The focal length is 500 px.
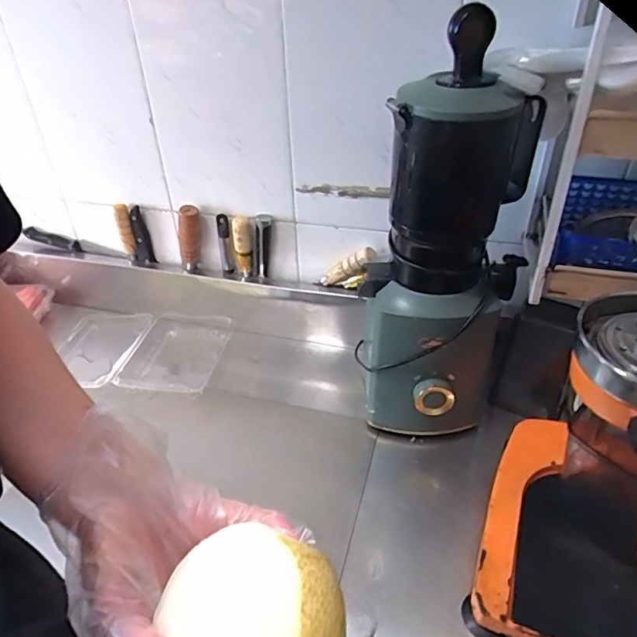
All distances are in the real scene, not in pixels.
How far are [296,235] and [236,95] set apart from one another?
20.7cm

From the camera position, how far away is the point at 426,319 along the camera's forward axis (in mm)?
538

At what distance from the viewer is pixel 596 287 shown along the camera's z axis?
0.501m

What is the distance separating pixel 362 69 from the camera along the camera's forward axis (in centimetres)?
74.9

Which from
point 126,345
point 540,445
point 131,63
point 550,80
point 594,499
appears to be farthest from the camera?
point 126,345

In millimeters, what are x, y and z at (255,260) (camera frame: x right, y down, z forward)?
(-98, -90, 785)

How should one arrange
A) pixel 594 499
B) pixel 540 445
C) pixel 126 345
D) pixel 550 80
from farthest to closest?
1. pixel 126 345
2. pixel 540 445
3. pixel 594 499
4. pixel 550 80

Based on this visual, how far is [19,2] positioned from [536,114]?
67.5 centimetres

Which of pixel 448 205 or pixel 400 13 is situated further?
pixel 400 13

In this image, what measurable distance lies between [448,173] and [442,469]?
1.145 ft

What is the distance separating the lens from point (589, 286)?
0.503 m

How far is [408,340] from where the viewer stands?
558 millimetres

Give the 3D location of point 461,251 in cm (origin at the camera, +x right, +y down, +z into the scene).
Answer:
(14.4, -6.8, 50.9)

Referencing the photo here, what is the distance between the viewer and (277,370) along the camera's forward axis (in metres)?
0.828

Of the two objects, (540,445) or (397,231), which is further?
(540,445)

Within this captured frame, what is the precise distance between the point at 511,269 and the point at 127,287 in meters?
0.628

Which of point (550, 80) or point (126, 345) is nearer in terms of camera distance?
point (550, 80)

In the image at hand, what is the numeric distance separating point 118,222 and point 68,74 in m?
0.216

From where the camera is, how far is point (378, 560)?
531mm

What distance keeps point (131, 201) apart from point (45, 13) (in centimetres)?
26.6

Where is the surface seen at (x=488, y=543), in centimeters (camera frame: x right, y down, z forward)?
(16.5, 22.0, 49.3)

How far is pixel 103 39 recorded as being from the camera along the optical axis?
674 millimetres

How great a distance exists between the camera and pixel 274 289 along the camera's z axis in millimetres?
771
